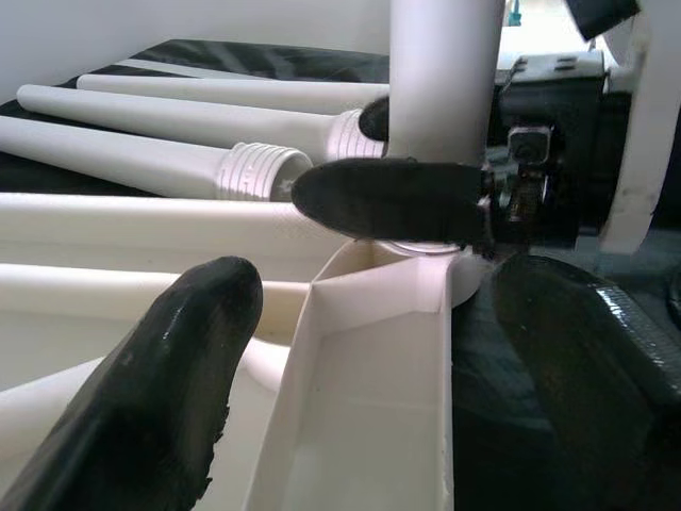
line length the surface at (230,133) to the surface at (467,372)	0.271m
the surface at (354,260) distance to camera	0.195m
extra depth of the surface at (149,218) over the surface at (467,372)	0.051m
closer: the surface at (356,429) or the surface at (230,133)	the surface at (356,429)
